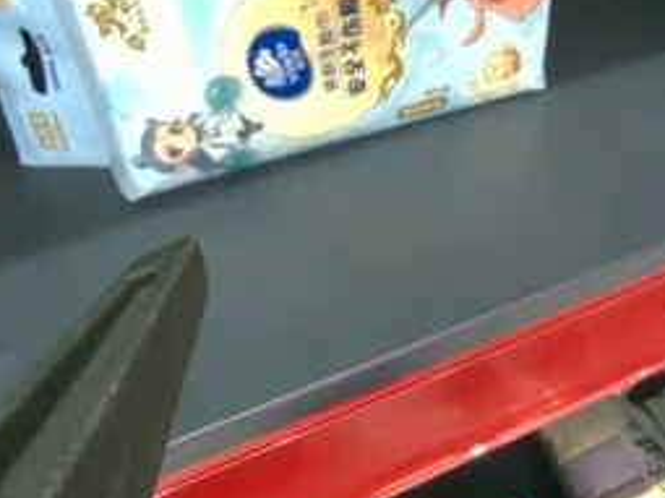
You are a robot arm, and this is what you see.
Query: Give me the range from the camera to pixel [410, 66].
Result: About 39.0 cm from the camera.
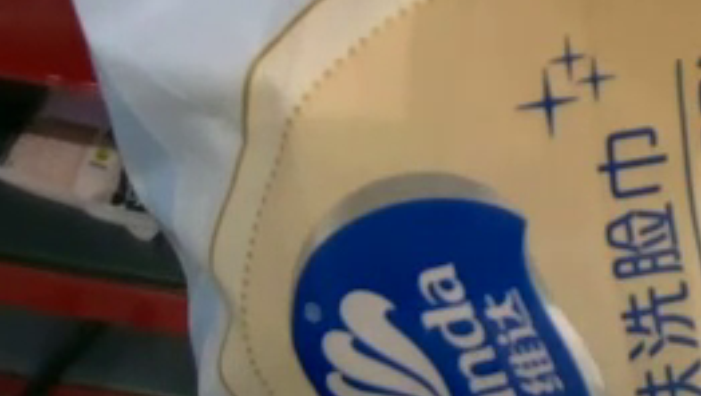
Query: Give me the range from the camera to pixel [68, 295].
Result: About 73.7 cm from the camera.
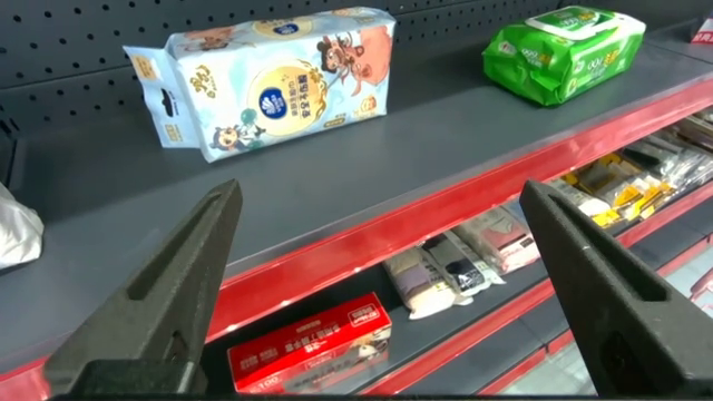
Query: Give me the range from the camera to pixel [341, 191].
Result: About 33.6 cm from the camera.
